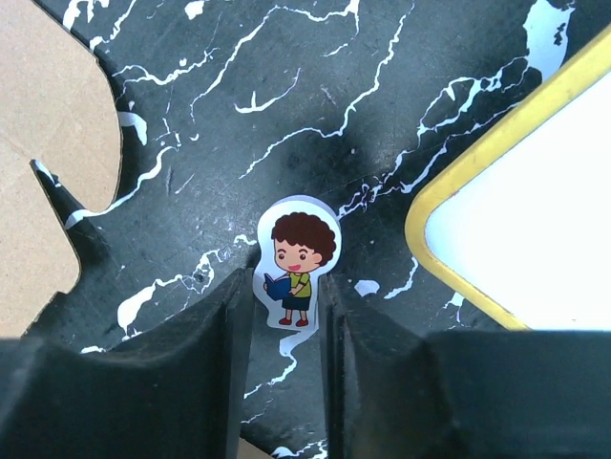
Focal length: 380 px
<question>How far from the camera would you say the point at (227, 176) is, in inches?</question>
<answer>5.8 inches</answer>
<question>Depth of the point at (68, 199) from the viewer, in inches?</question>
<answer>6.1 inches</answer>
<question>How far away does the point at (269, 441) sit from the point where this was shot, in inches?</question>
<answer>6.9 inches</answer>
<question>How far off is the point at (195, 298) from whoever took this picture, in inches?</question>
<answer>6.3 inches</answer>
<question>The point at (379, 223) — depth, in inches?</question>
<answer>5.8 inches</answer>
